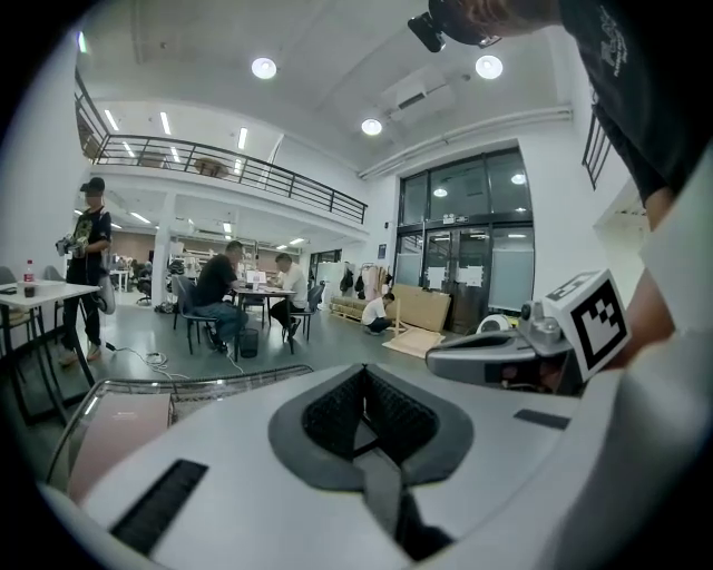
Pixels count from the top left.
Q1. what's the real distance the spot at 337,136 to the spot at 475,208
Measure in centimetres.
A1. 453 cm.

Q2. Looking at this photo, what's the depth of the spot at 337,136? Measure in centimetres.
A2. 422 cm.

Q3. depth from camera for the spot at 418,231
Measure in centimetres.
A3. 433 cm.

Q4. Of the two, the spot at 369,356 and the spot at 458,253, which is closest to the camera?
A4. The spot at 369,356.

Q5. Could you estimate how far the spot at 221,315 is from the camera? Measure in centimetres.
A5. 143 cm.

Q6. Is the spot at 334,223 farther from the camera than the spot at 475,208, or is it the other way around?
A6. The spot at 334,223.

